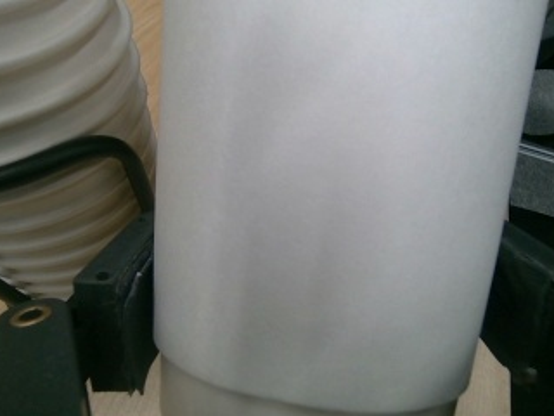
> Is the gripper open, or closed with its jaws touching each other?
Open, jaws apart
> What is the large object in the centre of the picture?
A smooth white cylinder, like a cup
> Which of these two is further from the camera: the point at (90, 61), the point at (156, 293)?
Of the point at (90, 61) and the point at (156, 293), the more distant from the viewpoint is the point at (90, 61).
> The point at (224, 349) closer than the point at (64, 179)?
Yes.
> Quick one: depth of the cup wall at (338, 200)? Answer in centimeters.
The cup wall at (338, 200) is at a depth of 5.7 cm.
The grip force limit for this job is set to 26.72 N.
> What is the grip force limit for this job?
The grip force limit is 26.72 N.
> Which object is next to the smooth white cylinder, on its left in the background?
A ribbed, cream-coloured object
